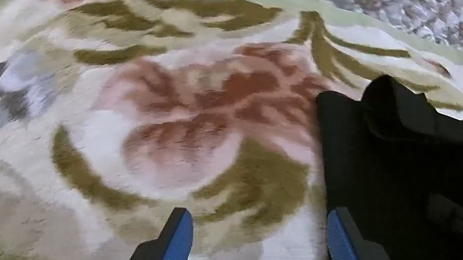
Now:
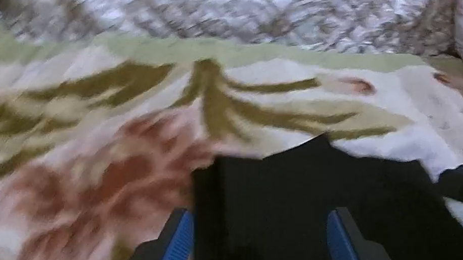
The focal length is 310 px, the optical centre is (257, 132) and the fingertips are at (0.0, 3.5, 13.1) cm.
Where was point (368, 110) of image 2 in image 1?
[448, 88]
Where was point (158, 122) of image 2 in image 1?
[276, 51]
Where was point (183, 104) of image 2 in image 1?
[296, 43]
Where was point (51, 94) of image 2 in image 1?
[167, 4]
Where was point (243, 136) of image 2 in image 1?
[348, 82]
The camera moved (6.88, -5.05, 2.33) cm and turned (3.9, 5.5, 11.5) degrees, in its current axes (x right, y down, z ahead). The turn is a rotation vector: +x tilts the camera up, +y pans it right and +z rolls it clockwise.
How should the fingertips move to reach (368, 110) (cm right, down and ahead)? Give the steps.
In image 1: (448, 88)
Lens distortion: too large to triangulate
Depth: about 33.5 cm
Right of the camera: about 12.5 cm
Down from the camera: about -2.6 cm
Offset = (right, down, depth) - fingertips = (12.5, -2.6, 33.5) - (0.0, 3.5, 13.1) = (12.5, -6.1, 20.4) cm
Between the fingers? no
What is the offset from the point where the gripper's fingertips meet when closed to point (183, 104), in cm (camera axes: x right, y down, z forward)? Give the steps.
In image 1: (296, 43)
Lens distortion: small
Without the rotation = (296, 43) rotated by (-3.9, -5.5, -11.5) degrees = (250, 63)
Shift in x = 250 - 183 = 67 px
Pixels from centre = 250 - 257 = -7 px
Depth = (focal length * move right - pixels from centre * move ahead) / shift = (310 * 6.88 - (-7) * 2.33) / 67 = (2132.8 - (-16.31)) / 67 = 2149.11 / 67 = 32.1 cm
Right of the camera: about -7.8 cm
Down from the camera: about -3.0 cm
Offset = (right, down, depth) - fingertips = (-7.8, -3.0, 32.1) - (0.0, 3.5, 13.1) = (-7.8, -6.5, 19.0) cm
Between the fingers? no
